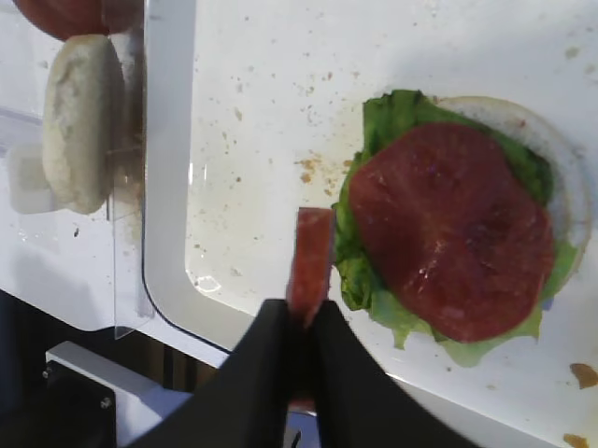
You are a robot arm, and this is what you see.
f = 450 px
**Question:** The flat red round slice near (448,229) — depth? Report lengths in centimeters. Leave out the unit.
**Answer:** 16.8

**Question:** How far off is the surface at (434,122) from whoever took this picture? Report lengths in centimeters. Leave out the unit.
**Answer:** 16.9

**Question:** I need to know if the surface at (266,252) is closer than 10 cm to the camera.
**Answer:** No.

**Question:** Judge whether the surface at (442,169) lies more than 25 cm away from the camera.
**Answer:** No.

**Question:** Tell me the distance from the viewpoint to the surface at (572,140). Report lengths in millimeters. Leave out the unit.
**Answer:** 169

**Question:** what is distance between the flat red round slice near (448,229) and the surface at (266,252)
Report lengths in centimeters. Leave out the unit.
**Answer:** 10.8

